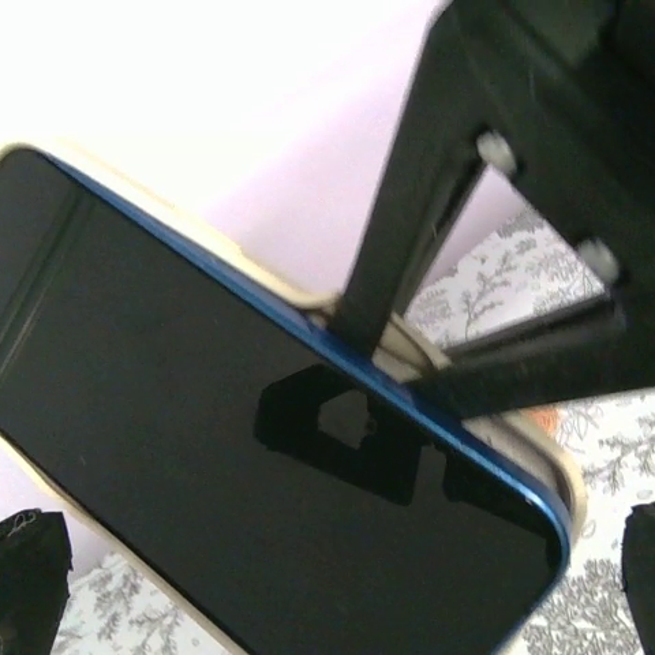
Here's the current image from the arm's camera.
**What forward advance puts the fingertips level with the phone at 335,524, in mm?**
I'd say 17 millimeters.

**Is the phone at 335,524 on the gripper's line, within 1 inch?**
Yes

